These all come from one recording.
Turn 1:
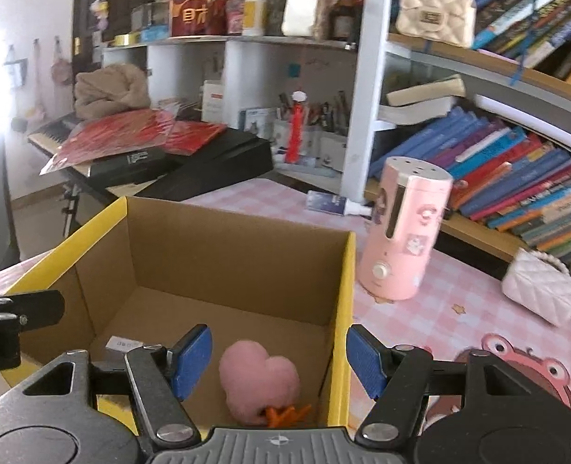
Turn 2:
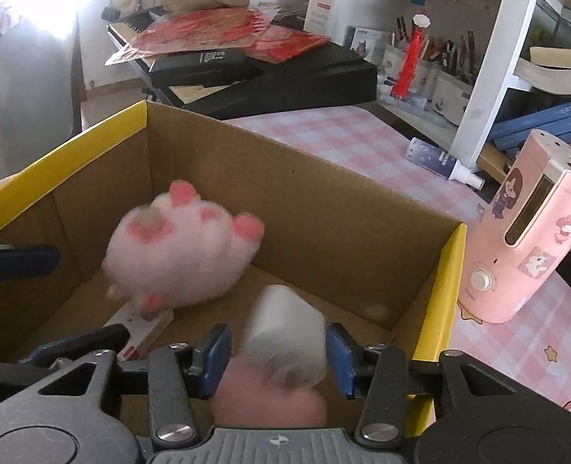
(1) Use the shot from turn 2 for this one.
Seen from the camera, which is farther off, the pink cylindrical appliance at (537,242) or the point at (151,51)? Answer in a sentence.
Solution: Of the pink cylindrical appliance at (537,242) and the point at (151,51), the more remote from the camera is the point at (151,51).
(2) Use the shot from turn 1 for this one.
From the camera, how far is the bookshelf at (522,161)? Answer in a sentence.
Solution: Measured from the camera, the bookshelf at (522,161) is 19.1 inches away.
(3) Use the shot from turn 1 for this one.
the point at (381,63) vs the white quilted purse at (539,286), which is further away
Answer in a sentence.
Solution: Comparing how far the point at (381,63) and the white quilted purse at (539,286) are from the camera, the farther is the point at (381,63).
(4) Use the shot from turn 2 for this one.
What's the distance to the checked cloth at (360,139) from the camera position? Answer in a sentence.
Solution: The checked cloth at (360,139) lies at roughly 19.2 inches from the camera.
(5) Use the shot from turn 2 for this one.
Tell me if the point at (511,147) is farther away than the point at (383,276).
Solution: yes
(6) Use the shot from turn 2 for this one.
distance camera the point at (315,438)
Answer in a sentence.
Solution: Seen from the camera, the point at (315,438) lies at a depth of 2.1 inches.
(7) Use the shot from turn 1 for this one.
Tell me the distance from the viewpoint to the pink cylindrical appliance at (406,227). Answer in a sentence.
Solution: The camera is separated from the pink cylindrical appliance at (406,227) by 14.5 inches.
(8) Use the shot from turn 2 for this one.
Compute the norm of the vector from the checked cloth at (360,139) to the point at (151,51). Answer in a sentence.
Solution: The direct distance between the checked cloth at (360,139) and the point at (151,51) works out to 18.7 inches.
